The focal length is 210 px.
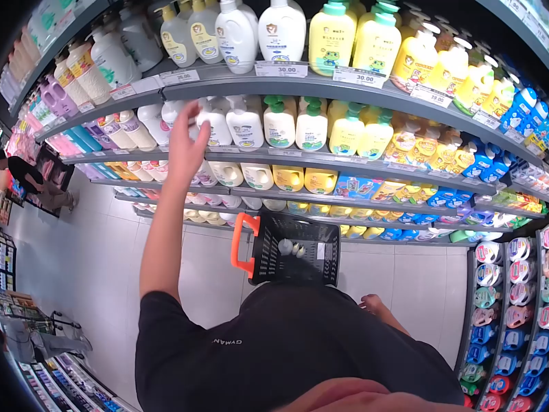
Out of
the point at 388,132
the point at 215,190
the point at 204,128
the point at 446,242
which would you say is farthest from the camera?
the point at 446,242

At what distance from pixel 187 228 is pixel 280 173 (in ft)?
4.187

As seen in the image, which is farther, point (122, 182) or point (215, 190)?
point (122, 182)

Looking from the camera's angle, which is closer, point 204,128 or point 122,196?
point 204,128

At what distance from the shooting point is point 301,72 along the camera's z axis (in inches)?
13.36

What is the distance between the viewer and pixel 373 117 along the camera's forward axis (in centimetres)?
51.3

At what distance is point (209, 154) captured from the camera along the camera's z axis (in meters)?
0.656

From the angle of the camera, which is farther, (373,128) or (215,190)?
(215,190)

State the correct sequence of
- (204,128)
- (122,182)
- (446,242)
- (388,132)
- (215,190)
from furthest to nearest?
(446,242), (122,182), (215,190), (388,132), (204,128)

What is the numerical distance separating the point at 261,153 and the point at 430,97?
19.73 inches

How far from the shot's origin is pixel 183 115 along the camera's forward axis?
1.100 feet

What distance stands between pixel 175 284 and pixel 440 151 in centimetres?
80.5

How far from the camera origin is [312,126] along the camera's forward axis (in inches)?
20.40

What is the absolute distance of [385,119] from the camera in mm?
449

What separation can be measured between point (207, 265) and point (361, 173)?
4.587ft

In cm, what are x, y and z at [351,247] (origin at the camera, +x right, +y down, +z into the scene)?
(66.5, 36.4, 172.4)

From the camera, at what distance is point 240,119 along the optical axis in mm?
519

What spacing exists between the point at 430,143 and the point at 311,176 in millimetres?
460

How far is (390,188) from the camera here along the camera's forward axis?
755 mm

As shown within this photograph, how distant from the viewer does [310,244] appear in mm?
1558

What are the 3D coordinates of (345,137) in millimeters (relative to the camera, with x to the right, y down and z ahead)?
(187, -183, 519)

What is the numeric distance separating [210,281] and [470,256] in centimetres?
244.8

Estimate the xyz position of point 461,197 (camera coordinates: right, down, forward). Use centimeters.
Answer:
(92.2, -4.0, 74.2)
